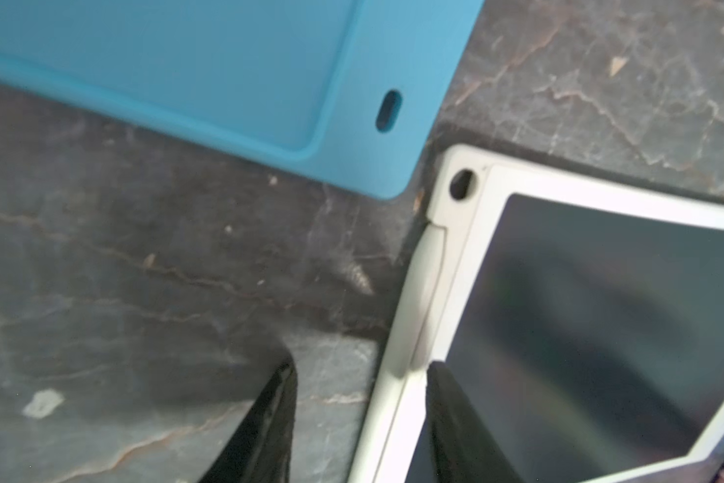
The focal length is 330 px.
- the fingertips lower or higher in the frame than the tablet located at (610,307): lower
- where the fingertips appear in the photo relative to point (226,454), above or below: above
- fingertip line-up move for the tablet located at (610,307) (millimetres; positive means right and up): (93, 0)
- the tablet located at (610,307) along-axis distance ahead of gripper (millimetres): 29
